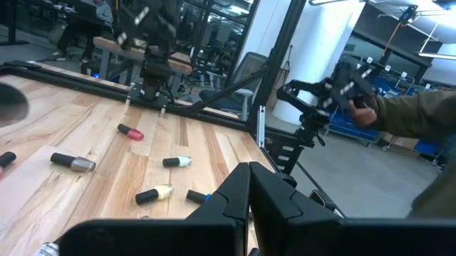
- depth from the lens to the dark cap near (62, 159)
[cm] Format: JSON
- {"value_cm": 36.4}
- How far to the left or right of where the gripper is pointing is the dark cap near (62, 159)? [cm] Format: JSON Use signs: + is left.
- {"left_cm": 27.8}
